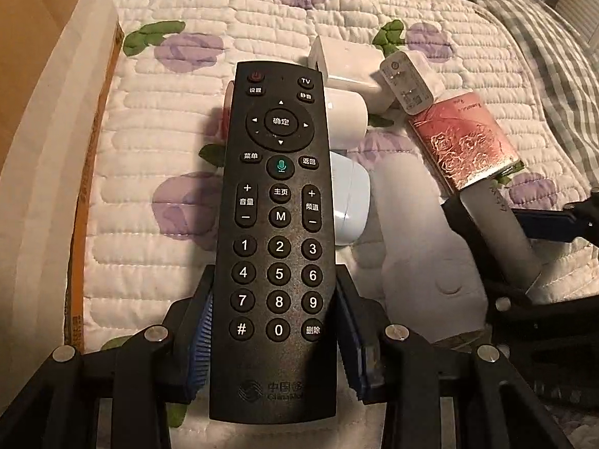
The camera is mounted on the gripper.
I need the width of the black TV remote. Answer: 4.1 centimeters.
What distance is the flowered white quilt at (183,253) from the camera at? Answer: 13.4 centimeters.
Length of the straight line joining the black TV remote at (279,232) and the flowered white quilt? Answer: 5.1 centimeters.
